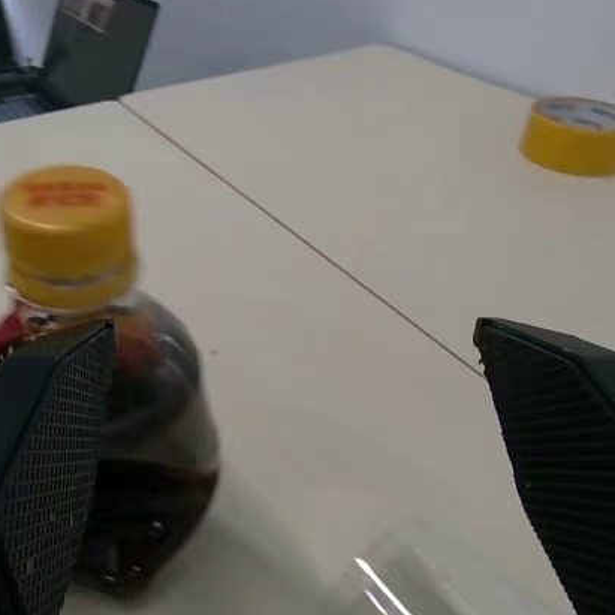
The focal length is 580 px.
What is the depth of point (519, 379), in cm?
8.9
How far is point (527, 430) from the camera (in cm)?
8.7
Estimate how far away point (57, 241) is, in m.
0.122
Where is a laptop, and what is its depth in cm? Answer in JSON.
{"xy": [102, 26], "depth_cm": 85.9}
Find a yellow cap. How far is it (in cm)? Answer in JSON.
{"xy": [66, 214], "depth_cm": 12.4}
